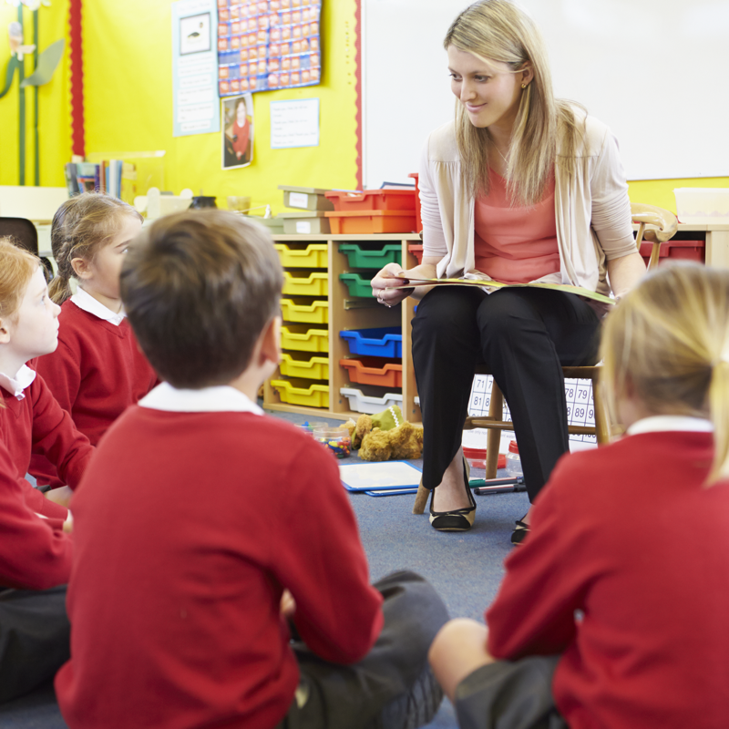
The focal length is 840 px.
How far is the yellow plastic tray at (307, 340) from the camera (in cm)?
319.1
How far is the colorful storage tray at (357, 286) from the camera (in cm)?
298.8
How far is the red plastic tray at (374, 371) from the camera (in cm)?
298.4
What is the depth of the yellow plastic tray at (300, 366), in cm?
319.7
